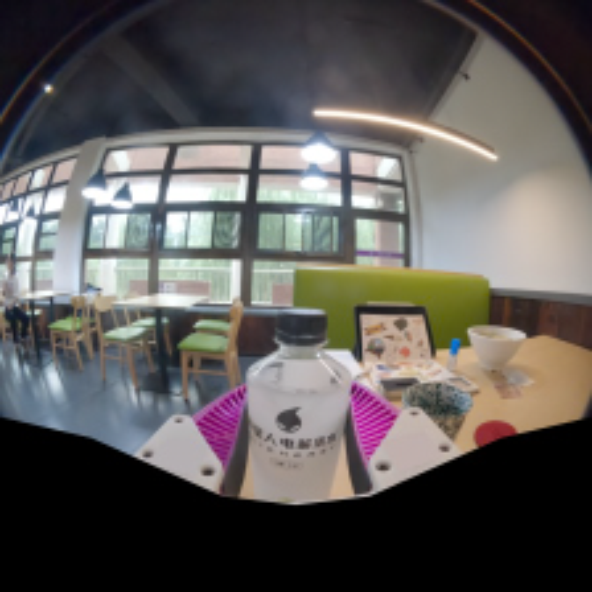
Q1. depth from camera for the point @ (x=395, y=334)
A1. 0.63 m from the camera.

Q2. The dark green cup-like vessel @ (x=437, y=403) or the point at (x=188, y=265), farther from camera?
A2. The point at (x=188, y=265) is farther.

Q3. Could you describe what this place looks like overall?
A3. It looks like a casual dining area with wooden tables, chairs with green seats and a green bench beside large gridded windows. A clear bottle with a black cap is held between the gripper's jaws in the foreground, and a nearby table holds a white bowl and several other items. Lamps hang from a dark ceiling, and a bright light strip runs near the white wall on the right.

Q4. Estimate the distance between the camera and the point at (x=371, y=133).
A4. It's about 2.67 m away.

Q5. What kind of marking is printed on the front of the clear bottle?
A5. It has a dark, rounded logo with a line of dark Chinese characters beneath it.

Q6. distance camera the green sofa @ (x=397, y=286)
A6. Its depth is about 1.20 m.

